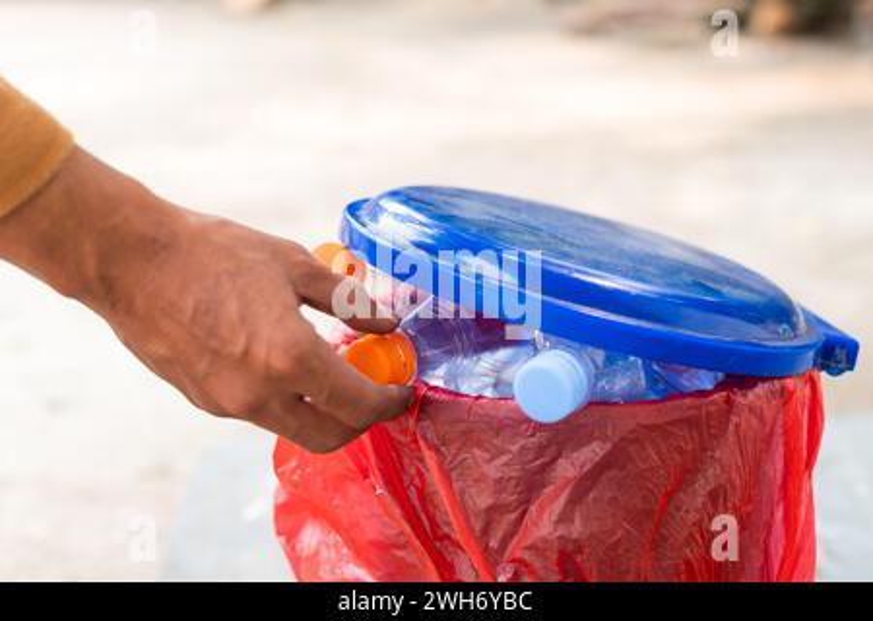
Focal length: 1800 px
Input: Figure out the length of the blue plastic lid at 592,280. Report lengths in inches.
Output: 10.6
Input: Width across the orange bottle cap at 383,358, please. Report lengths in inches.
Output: 1.4
